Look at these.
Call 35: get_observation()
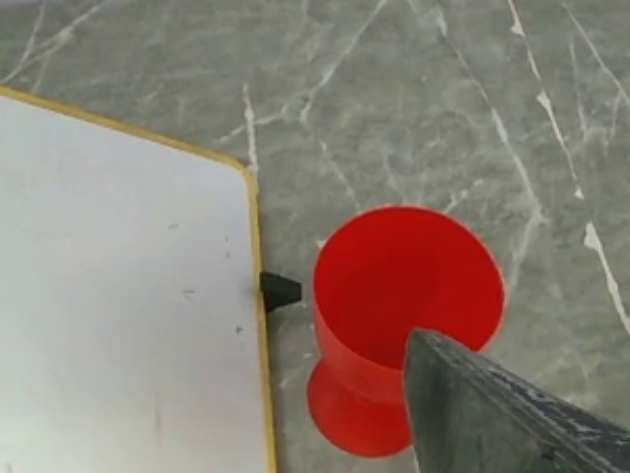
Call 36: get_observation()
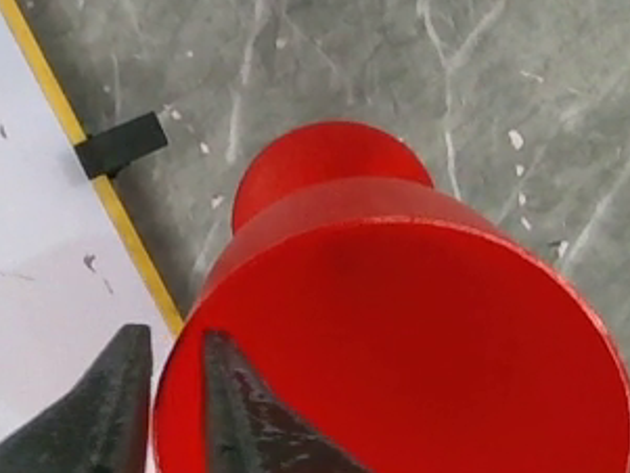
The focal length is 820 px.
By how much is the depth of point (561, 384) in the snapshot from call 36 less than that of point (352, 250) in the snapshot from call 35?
245 mm
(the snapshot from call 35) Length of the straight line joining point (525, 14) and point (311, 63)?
approx. 180 mm
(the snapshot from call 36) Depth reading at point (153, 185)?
approx. 304 mm
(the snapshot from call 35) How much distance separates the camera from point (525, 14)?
approx. 692 mm
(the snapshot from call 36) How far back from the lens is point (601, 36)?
approx. 296 mm
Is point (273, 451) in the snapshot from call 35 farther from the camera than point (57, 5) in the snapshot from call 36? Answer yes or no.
yes
